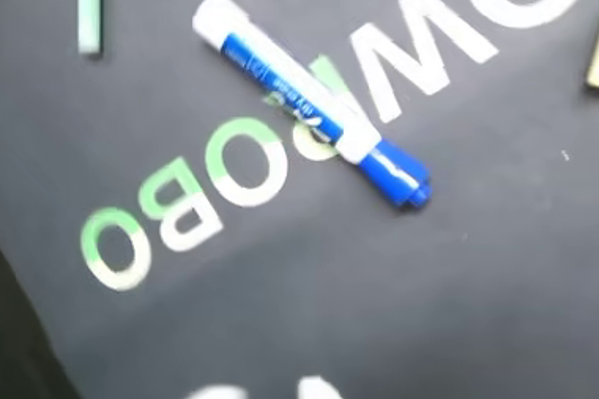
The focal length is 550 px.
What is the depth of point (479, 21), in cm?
21.1
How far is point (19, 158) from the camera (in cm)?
28.7
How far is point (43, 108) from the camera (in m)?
0.28
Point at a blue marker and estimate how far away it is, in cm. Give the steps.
Position in the image: (311, 98)
Endpoints: (200, 7), (426, 199)
Span in the image = √((426 − 200)² + (199 − 7)²) = 297 px
Real span ≈ 12.1 cm
Distance = focal length × real span / span in the image = 550 × 12.1 / 297 = 22.4 cm
